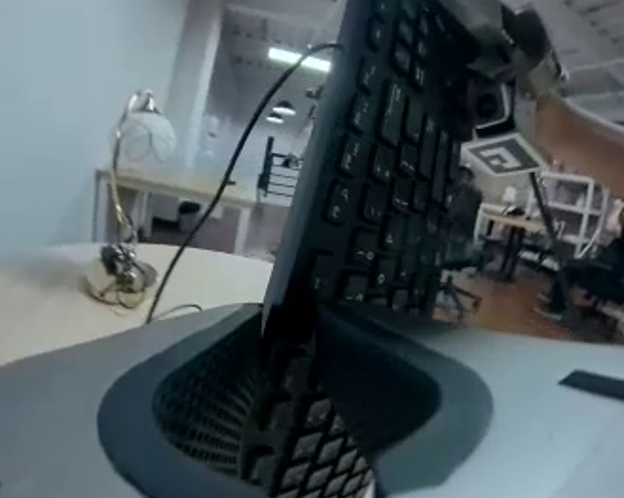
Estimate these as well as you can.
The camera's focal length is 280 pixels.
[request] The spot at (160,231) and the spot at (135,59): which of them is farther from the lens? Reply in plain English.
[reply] That would be the spot at (160,231).
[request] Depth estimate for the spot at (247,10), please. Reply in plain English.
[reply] The depth is 2.36 meters.
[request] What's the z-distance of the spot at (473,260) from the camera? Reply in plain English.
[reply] Roughly 2.33 meters from the viewpoint.
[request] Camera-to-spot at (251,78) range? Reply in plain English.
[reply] About 4.58 meters.
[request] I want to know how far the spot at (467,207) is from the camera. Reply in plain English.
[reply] The depth is 2.20 meters.
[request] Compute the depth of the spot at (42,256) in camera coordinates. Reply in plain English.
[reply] 0.51 meters or so.
